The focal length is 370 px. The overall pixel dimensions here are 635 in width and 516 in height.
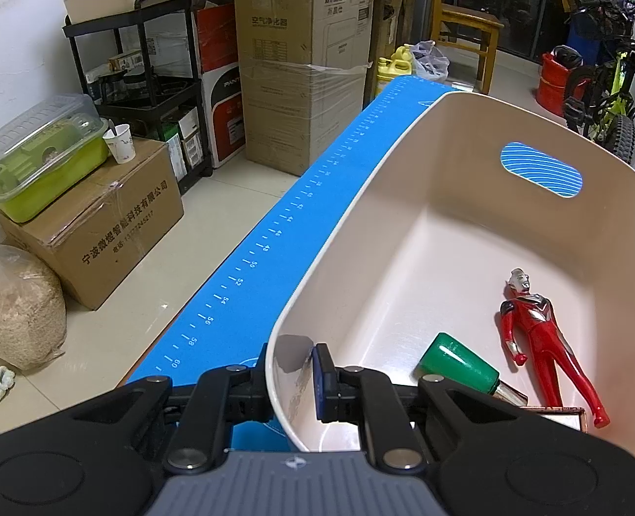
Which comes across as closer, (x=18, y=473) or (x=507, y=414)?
(x=18, y=473)

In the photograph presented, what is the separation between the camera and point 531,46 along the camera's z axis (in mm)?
2273

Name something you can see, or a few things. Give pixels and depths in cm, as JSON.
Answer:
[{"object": "cardboard box", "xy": [119, 234], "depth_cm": 75.8}, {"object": "taller carton", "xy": [301, 72], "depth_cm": 85.4}, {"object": "blue mat", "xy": [277, 258], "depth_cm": 28.8}]

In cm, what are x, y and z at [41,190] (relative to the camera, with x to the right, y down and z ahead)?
(-59.3, -14.9, 61.8)

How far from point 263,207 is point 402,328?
31.81 inches

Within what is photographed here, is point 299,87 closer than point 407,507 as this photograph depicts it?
No

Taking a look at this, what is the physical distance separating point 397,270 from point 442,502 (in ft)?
0.754

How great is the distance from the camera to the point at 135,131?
848 mm

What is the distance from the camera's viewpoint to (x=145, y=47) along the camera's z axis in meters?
0.660

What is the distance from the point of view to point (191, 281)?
0.828 metres

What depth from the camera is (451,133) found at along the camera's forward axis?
0.911 ft

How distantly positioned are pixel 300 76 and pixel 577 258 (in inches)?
31.43

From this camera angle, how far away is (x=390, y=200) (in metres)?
0.204

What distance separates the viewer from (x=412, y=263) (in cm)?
28.6

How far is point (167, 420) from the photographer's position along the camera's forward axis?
78 millimetres

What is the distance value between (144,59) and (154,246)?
47.5 centimetres

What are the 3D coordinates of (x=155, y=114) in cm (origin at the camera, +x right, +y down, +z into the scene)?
(-39.9, -36.1, 80.3)

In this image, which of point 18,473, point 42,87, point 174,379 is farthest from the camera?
point 42,87
